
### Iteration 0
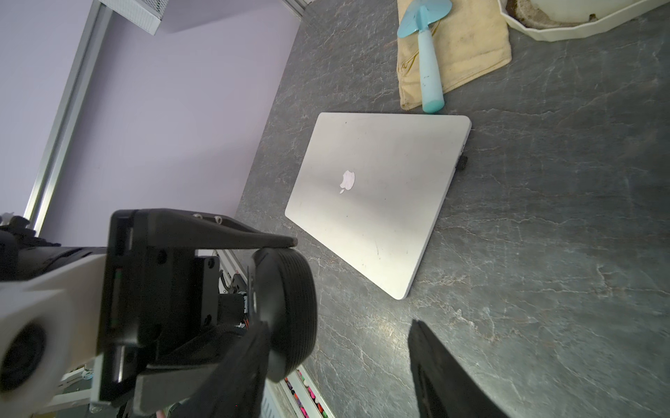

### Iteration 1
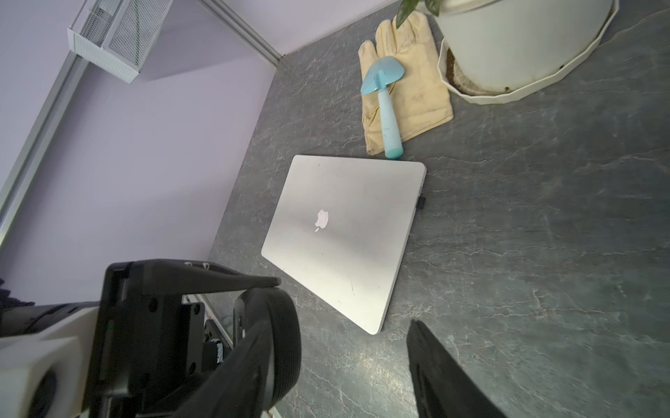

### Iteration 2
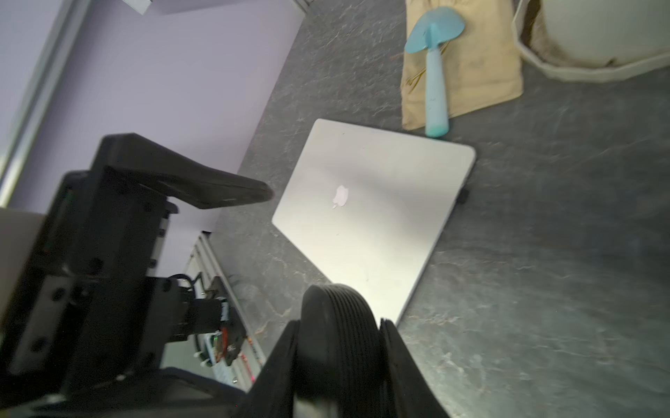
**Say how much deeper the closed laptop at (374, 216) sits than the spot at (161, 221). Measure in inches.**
by 6.7 inches

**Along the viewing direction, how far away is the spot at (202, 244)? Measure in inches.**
Its depth is about 27.1 inches.

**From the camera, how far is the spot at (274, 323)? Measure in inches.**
It's roughly 15.6 inches from the lens.

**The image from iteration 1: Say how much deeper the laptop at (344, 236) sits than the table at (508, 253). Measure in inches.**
Looks like 5.0 inches.

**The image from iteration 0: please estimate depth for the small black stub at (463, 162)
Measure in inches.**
Roughly 10.4 inches from the viewpoint.

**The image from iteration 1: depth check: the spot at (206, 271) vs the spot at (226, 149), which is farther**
Looks like the spot at (226, 149).

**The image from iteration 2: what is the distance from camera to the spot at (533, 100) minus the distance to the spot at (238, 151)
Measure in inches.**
Depth difference is -17.4 inches.

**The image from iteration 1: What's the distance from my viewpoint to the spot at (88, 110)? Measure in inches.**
Depth: 20.4 inches.

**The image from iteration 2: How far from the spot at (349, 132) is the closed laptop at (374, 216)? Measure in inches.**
I'd say 6.0 inches.

